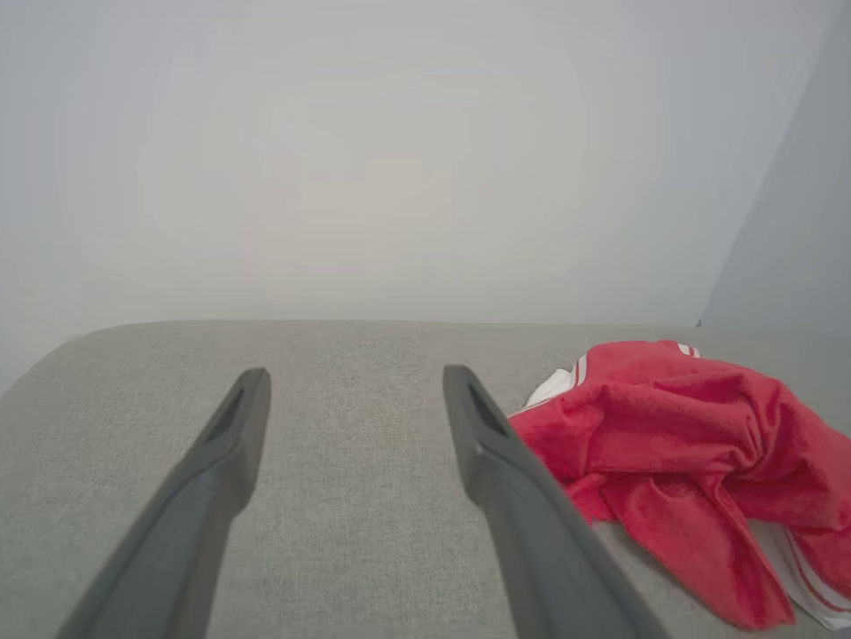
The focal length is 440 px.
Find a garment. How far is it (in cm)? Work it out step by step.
Position in the image: (686, 451)
Opposite edges: (667, 567), (793, 395)
Span in pixels = sqrt((793 - 667)^2 + (567 - 395)^2) = 213 px
Actual span ≈ 11.3 cm
Depth = focal length * actual span / span in pixels = 440 * 11.3 / 213 = 23.3 cm
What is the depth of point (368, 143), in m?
0.564
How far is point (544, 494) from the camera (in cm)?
6.9
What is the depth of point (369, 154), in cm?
57.1
